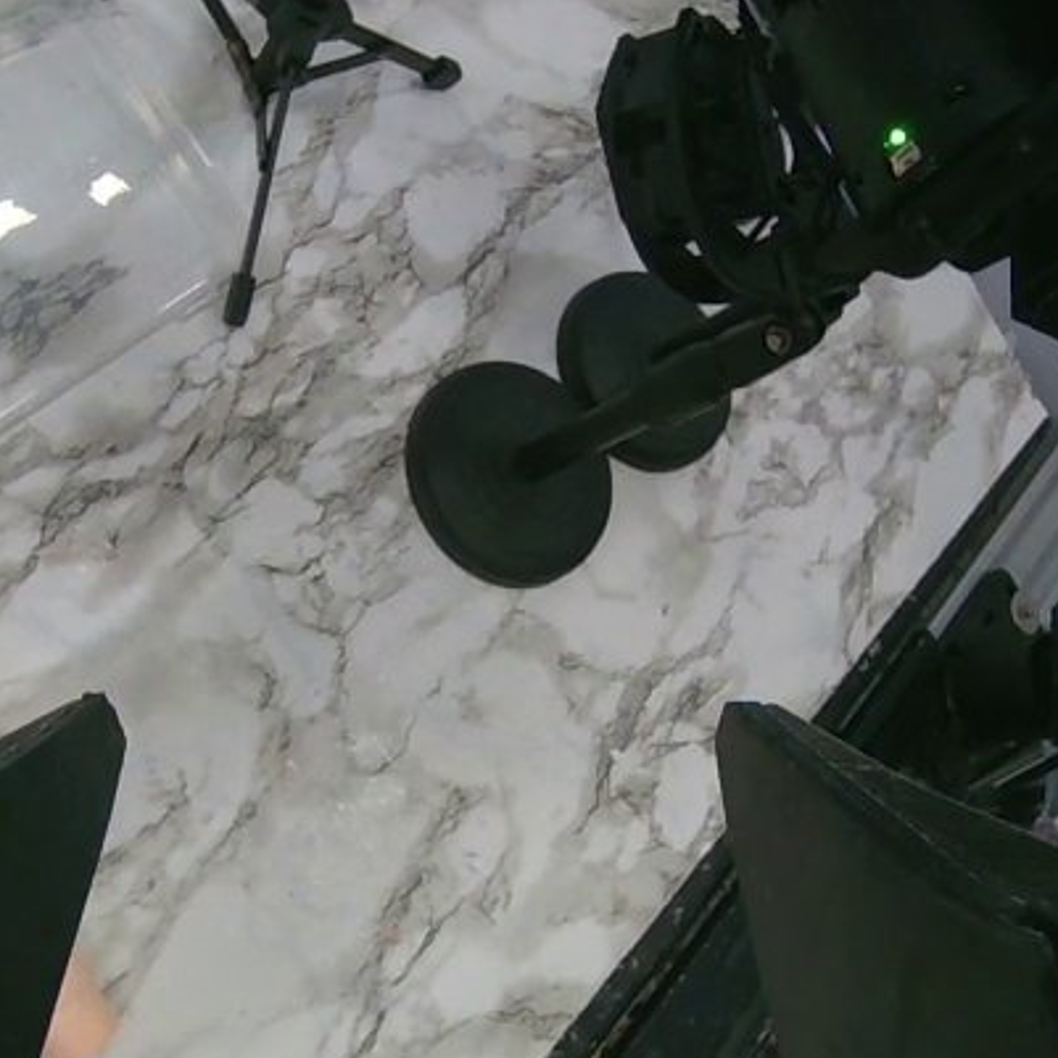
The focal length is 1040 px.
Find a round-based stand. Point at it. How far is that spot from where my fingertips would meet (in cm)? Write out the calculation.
Where the fingertips would meet: pixel (424, 731), depth ≈ 14.9 cm
Round-based stand: pixel (510, 529), depth ≈ 47.3 cm
Forward = object depth - fingertip depth = 47.3 - 14.9 = 32.4 cm
Right of the fingertips ≈ 2.5 cm
Down from the fingertips ≈ -5.2 cm
Distance = sqrt(forward^2 + right^2 + down^2) = sqrt(32.4^2 + 2.5^2 + (-5.2)^2) = 32.9 cm
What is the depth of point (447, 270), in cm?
50.4
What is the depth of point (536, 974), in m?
0.458
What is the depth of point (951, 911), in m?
0.081
